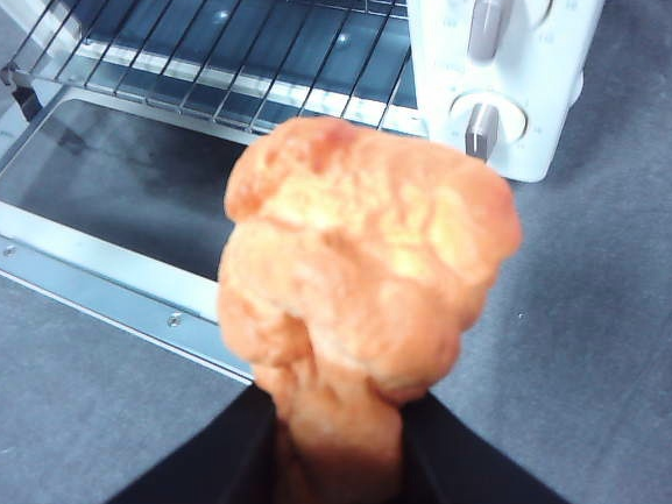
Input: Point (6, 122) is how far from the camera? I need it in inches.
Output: Its depth is about 17.0 inches.
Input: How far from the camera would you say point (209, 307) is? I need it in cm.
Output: Roughly 33.0 centimetres from the viewpoint.
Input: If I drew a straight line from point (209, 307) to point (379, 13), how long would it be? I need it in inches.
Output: About 9.1 inches, straight-line.
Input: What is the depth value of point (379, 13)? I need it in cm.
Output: Around 36.3 centimetres.
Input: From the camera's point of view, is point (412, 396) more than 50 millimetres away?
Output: Yes
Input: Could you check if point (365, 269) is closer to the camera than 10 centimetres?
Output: Yes
